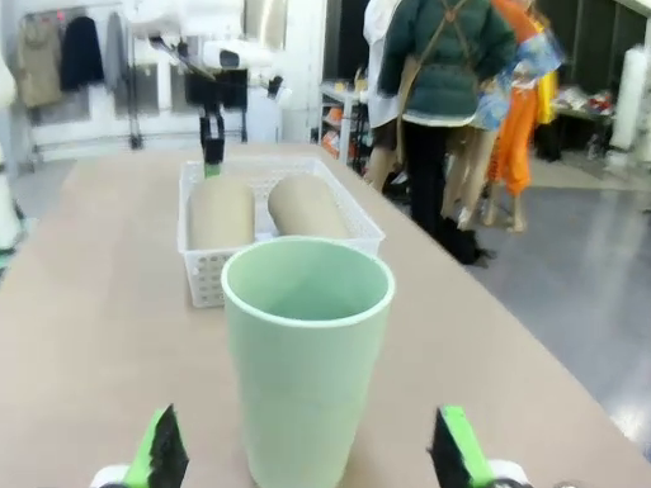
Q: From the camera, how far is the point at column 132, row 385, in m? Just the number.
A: 0.357
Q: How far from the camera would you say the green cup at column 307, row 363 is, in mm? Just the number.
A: 204
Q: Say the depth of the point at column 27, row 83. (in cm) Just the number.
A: 308.6
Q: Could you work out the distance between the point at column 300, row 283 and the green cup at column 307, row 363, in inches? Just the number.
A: 2.8
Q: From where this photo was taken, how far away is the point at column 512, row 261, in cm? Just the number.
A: 251.4
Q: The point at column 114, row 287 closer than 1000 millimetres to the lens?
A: yes
